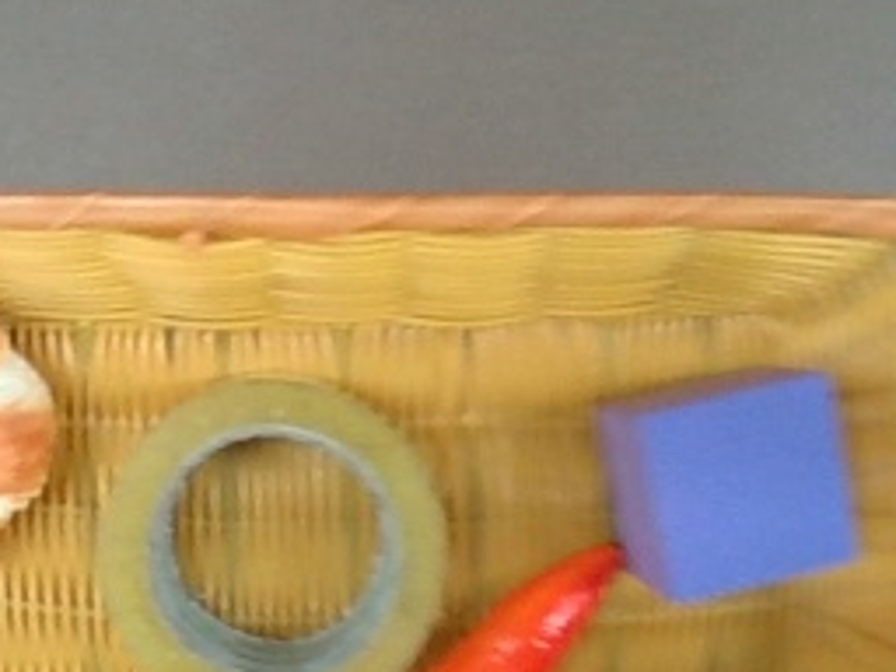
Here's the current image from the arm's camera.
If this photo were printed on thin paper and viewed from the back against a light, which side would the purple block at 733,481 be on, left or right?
left

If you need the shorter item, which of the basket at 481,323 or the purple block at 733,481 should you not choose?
the basket

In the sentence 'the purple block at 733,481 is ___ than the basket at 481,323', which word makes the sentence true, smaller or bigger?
smaller

